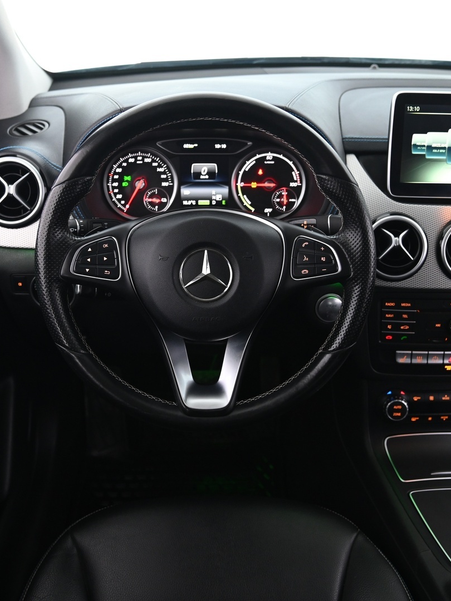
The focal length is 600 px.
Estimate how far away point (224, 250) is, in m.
0.640
